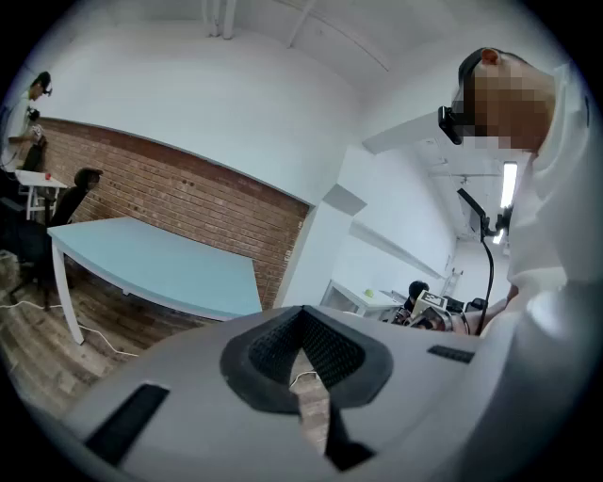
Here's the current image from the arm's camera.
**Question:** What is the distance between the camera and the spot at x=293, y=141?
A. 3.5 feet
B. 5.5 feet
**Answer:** A

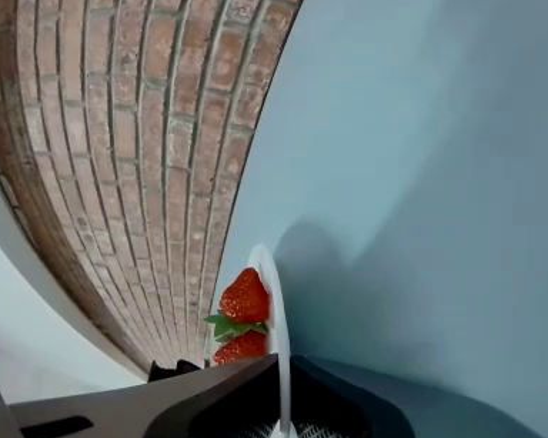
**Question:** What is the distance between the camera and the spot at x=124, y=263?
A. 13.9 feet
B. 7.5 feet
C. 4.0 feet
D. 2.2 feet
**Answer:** D

